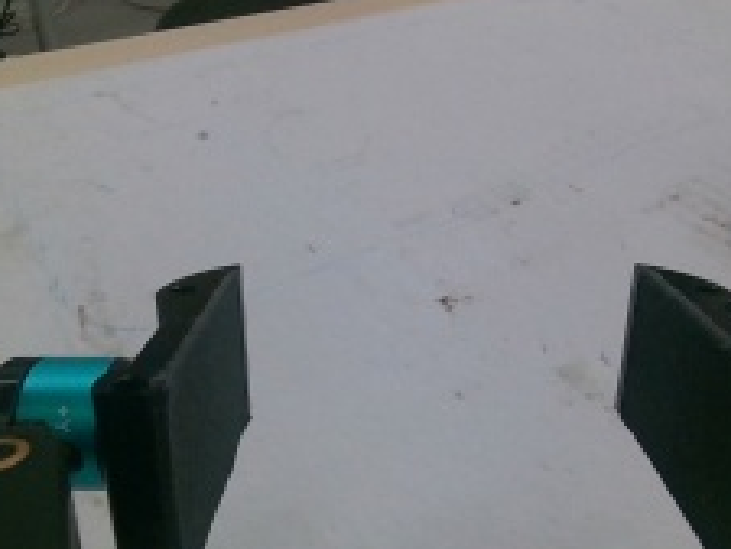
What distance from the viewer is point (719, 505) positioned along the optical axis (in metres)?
0.08

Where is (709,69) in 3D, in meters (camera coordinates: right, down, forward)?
(0.211, -0.125, 0.435)

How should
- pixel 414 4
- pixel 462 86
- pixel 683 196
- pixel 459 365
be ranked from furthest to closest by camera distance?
pixel 414 4, pixel 462 86, pixel 683 196, pixel 459 365

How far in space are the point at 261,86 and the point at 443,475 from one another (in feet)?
0.83

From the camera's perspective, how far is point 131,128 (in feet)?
1.12

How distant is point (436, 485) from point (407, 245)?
11.2cm

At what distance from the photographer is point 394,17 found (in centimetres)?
47.1

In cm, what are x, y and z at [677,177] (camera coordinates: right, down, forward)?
(14.8, -4.6, 33.5)

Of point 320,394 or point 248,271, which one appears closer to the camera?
point 320,394

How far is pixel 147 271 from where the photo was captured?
263mm

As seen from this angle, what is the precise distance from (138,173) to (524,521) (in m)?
0.22

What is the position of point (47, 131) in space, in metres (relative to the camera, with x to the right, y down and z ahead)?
(-0.150, -0.067, 0.337)

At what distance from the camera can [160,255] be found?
0.890ft

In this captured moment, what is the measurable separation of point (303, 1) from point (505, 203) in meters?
0.85

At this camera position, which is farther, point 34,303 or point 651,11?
point 651,11

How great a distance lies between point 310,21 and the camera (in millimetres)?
460

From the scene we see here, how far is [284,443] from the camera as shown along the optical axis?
20.7 cm

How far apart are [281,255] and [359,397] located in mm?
77

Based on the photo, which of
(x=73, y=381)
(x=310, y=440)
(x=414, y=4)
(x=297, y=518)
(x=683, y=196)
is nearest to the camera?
(x=73, y=381)

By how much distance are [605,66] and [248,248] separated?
0.27m

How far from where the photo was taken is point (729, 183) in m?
0.33

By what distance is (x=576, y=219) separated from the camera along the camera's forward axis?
0.996ft
